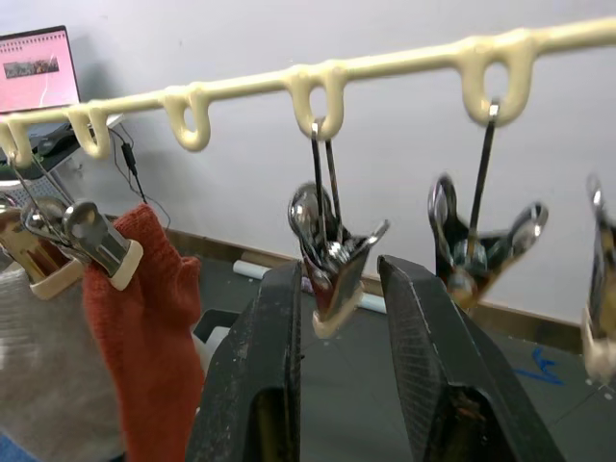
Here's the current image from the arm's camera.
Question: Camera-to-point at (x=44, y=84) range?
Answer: Approximately 1.056 meters

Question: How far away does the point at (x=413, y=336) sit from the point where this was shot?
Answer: Approximately 0.076 meters

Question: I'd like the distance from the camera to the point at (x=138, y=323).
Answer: Approximately 0.189 meters

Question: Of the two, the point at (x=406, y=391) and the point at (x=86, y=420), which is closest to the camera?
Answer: The point at (x=406, y=391)

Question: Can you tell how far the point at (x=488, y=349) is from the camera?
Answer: Approximately 0.068 meters

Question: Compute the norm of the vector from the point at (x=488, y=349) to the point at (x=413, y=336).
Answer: Approximately 0.014 meters

